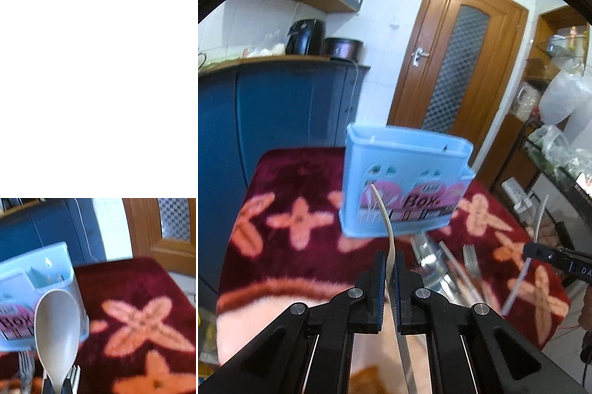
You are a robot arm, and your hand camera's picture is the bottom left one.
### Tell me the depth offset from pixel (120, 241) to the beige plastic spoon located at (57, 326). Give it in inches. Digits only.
-58.3

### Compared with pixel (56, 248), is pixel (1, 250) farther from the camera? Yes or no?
yes

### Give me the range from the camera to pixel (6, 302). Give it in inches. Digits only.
8.2

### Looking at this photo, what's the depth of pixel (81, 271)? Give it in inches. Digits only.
18.5

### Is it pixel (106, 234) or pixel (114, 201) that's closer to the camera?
pixel (114, 201)

